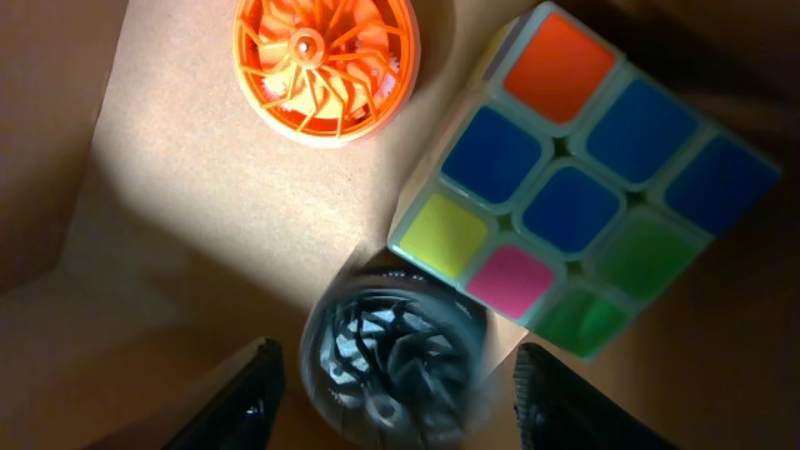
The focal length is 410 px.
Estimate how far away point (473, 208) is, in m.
0.09
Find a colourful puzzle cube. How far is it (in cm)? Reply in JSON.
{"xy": [579, 185], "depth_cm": 8.8}
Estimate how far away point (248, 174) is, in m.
0.15
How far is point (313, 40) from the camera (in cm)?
10.4
